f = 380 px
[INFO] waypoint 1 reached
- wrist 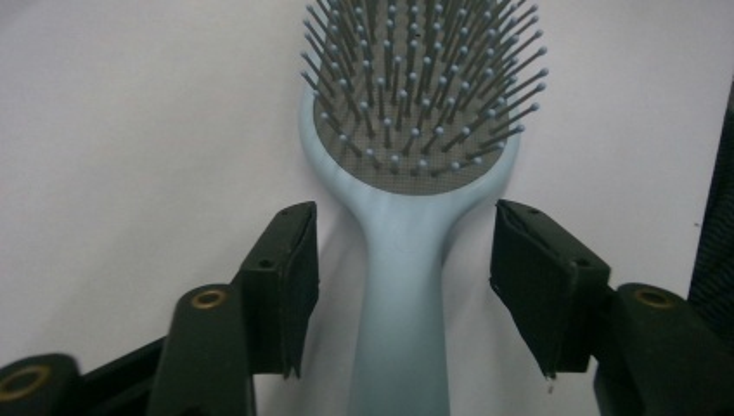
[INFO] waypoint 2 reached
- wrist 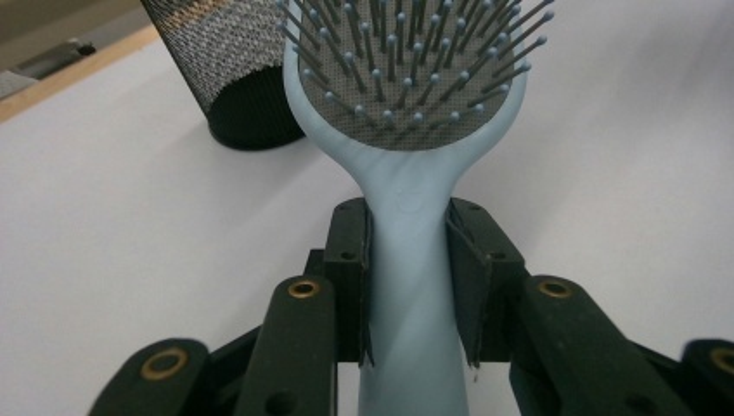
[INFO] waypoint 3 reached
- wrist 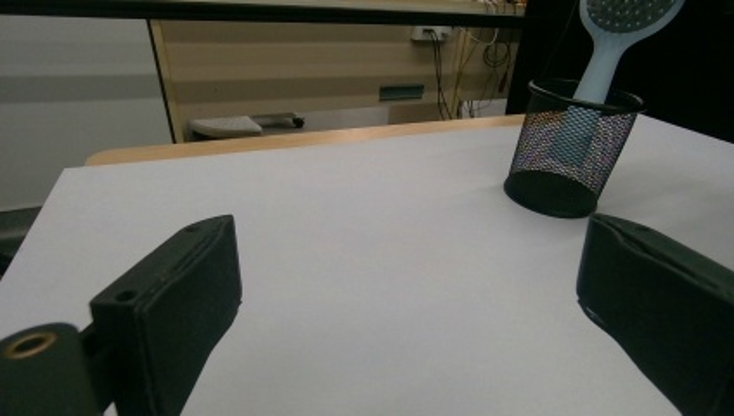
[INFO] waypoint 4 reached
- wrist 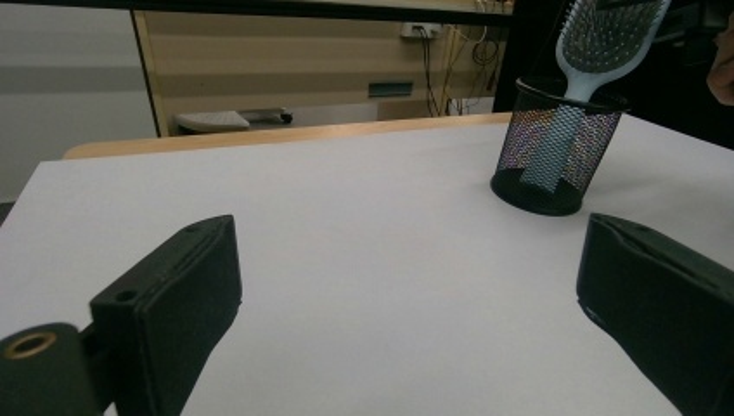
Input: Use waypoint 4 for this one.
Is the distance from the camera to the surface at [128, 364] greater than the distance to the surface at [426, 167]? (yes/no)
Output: No
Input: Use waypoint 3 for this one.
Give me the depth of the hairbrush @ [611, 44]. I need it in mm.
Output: Around 305mm
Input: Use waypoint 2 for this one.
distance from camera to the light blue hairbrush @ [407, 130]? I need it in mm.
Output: Around 85mm
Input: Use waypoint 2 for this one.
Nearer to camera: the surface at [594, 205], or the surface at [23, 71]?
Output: The surface at [594, 205]
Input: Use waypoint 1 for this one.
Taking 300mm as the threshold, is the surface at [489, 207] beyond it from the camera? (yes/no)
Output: No
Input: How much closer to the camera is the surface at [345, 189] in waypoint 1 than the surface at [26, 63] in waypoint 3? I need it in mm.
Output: 925mm
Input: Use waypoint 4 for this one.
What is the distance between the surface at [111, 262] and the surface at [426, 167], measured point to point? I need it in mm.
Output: Around 281mm
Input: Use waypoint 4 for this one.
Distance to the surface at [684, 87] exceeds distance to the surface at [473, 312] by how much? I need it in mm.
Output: Around 750mm
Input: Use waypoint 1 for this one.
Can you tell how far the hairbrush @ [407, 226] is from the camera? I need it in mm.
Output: Around 106mm
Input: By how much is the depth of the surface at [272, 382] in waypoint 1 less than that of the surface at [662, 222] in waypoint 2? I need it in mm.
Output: 54mm
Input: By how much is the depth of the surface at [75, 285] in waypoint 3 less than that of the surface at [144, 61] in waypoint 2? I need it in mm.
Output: 95mm
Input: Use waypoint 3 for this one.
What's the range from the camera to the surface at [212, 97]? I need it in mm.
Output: Around 1319mm
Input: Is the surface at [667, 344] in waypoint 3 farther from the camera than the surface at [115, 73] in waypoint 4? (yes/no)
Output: No
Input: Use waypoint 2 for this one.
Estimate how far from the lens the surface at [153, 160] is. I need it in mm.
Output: Around 231mm
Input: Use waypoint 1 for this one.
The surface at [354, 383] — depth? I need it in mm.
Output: Around 97mm
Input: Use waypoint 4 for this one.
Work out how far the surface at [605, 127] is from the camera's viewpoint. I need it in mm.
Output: Around 286mm
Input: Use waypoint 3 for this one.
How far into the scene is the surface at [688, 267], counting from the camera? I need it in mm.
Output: Around 66mm
